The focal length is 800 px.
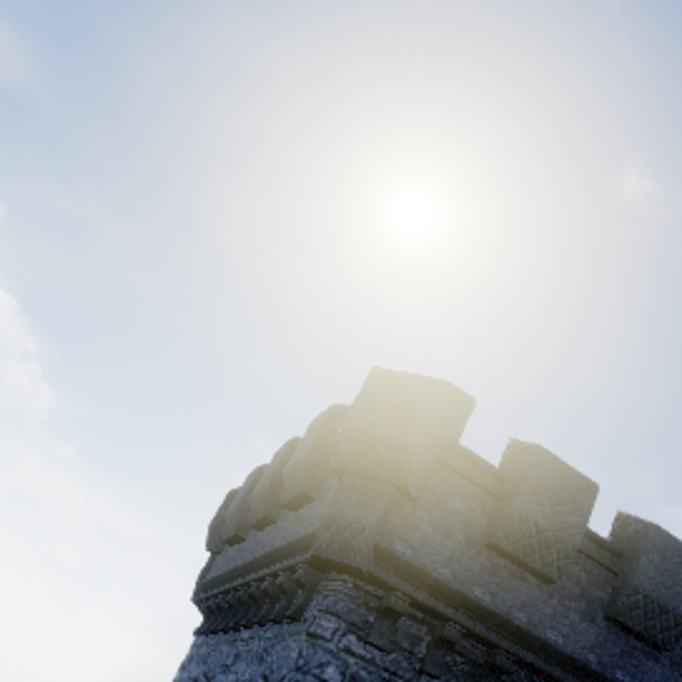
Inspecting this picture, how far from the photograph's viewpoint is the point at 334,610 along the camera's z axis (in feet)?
37.7

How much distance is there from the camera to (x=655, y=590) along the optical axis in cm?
1227

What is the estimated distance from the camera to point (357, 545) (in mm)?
11394

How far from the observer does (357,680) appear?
11118 millimetres

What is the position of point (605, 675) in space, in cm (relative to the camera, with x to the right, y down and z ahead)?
(432, 547, 1191)

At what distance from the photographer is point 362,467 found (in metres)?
12.0

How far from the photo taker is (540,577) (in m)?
12.1

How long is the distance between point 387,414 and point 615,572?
15.7ft

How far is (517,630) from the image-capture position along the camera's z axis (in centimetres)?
1174

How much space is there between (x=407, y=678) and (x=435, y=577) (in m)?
1.59

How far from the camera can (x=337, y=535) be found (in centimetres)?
1161

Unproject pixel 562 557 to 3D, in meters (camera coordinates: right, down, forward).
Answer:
(3.54, 3.46, 12.01)

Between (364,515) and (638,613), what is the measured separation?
195 inches

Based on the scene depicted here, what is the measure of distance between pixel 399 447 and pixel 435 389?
1077mm

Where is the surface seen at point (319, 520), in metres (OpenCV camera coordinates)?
(-0.30, 2.91, 12.64)

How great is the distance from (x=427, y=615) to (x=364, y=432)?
3000mm

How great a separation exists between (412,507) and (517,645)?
9.24 feet

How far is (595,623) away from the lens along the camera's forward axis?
40.2 ft
